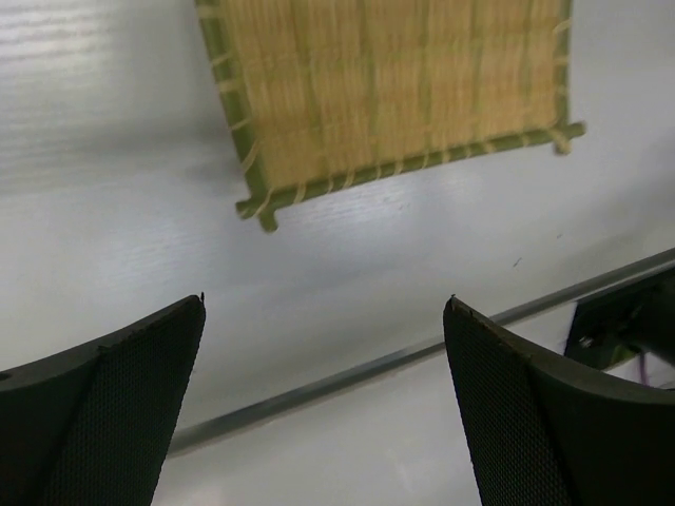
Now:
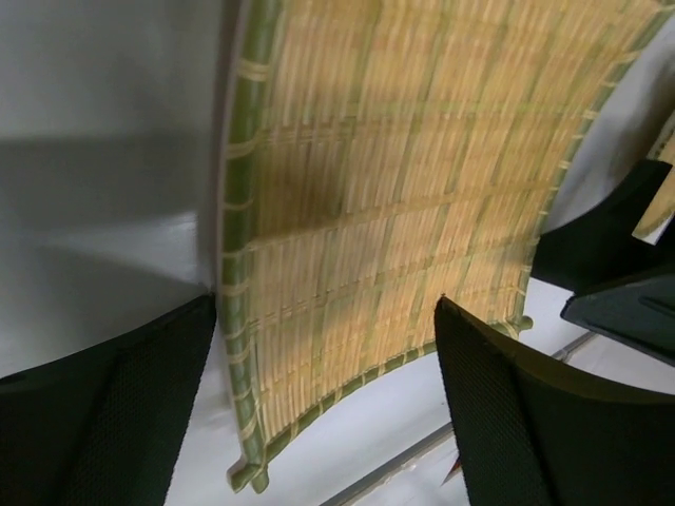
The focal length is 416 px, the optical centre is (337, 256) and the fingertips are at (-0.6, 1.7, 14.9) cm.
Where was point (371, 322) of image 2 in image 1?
[372, 101]
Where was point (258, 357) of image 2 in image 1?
[249, 101]
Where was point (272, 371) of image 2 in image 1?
[268, 122]
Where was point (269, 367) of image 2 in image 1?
[263, 116]
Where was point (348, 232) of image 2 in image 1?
out of view
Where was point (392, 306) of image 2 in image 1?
[393, 87]
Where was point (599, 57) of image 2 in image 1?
out of view
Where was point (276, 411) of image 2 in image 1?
[279, 165]
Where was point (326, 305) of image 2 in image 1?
[310, 65]
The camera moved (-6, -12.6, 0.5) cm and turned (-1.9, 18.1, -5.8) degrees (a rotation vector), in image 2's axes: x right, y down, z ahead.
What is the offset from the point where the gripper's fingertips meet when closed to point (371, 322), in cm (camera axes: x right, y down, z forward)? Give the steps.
In image 1: (372, 101)
Lens distortion: small
Without the rotation = (372, 101) rotated by (1.9, -18.1, 5.8) degrees = (256, 80)
Shift in y = 80 - 322 = -242 px
Pixels from centre = 80 - 256 = -176 px
Depth = (focal length · move down - pixels from centre · move ahead) / shift = (416 · (-12.6) - (-176) · 0.5) / (-242) = (-5241.6 - (-88)) / (-242) = -5153.6 / (-242) = 21.3 cm
Right of the camera = (x - centre x) · depth / focal length = (371 - 337) · 21.3 / 416 = 1.7 cm
Down from the camera = (y - centre y) · depth / focal length = (322 - 256) · 21.3 / 416 = 3.4 cm
Offset = (right, down, depth) - fingertips = (1.7, 3.4, 21.3) - (-0.6, 1.7, 14.9) = (2.3, 1.7, 6.4) cm
Between the fingers? no
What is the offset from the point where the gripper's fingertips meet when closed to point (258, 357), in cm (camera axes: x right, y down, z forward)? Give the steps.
In image 1: (249, 101)
Lens distortion: small
Without the rotation = (249, 101) rotated by (1.9, -18.1, 5.8) degrees = (115, 48)
Shift in y = 48 - 357 = -309 px
Pixels from centre = 48 - 256 = -208 px
Depth = (focal length · move down - pixels from centre · move ahead) / shift = (416 · (-12.6) - (-208) · 0.5) / (-309) = (-5241.6 - (-104)) / (-309) = -5137.6 / (-309) = 16.6 cm
Right of the camera = (x - centre x) · depth / focal length = (258 - 337) · 16.6 / 416 = -3.2 cm
Down from the camera = (y - centre y) · depth / focal length = (357 - 256) · 16.6 / 416 = 4.0 cm
Offset = (right, down, depth) - fingertips = (-3.2, 4.0, 16.6) - (-0.6, 1.7, 14.9) = (-2.6, 2.3, 1.7) cm
Between the fingers? no
